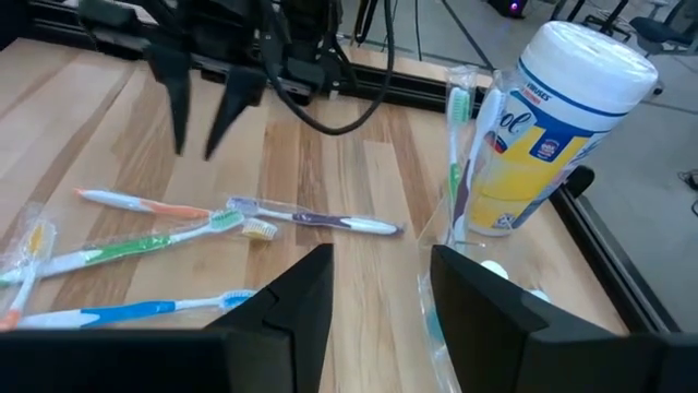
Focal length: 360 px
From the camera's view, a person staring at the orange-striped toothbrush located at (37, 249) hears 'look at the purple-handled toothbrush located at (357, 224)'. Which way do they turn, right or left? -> right
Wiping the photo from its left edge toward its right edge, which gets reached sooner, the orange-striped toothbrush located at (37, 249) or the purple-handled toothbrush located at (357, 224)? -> the orange-striped toothbrush
